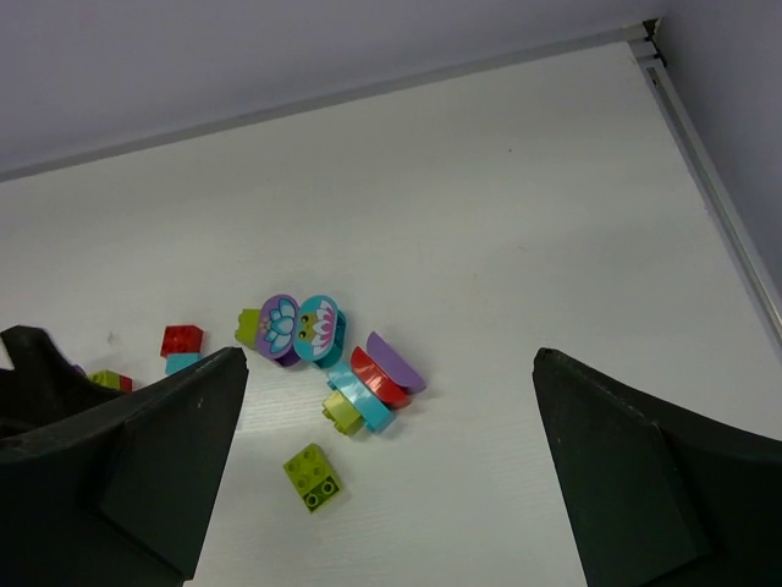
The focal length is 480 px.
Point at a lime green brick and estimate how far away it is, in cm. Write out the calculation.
Pixel: (313, 477)
Endpoints: (298, 453), (328, 501)
Apparent span = √((328 - 298)² + (501 - 453)²) = 57 px
Real span ≈ 4.6 cm
Depth = focal length · real span / apparent span = 480 · 4.6 / 57 = 38.7 cm
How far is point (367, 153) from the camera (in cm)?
54.7
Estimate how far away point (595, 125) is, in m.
0.509
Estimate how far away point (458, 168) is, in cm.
51.7
